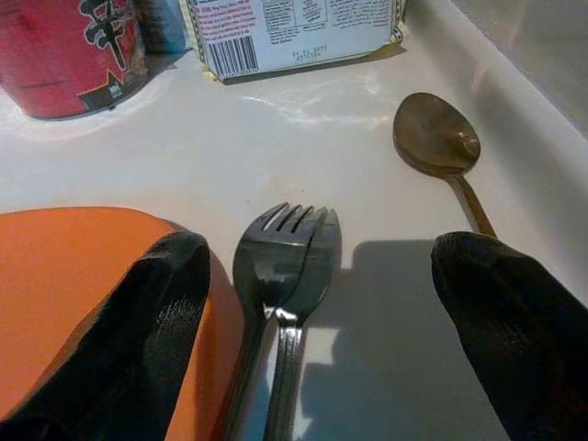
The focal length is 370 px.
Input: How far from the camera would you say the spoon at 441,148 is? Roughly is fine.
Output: around 180 mm
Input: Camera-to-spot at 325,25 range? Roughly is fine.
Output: around 235 mm
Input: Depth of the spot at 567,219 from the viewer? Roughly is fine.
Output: around 131 mm
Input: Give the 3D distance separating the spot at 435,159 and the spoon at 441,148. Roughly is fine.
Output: around 8 mm
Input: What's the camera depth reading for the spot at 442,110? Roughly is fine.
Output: around 196 mm
